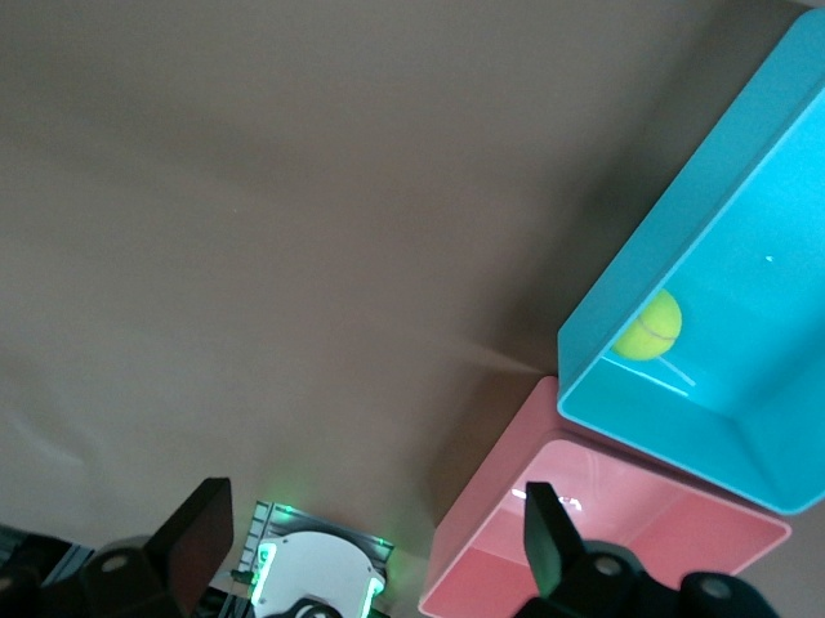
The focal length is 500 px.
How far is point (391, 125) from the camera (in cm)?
39.5
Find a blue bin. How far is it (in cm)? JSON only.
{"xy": [728, 406], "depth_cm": 50.3}
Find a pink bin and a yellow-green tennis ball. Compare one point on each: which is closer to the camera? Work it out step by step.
Pink bin: at (625, 501), depth: about 58.9 cm
Yellow-green tennis ball: at (651, 334), depth: about 40.0 cm
Comparison: 40.0 < 58.9
Answer: yellow-green tennis ball
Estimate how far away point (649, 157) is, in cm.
38.6
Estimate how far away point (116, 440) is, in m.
0.639
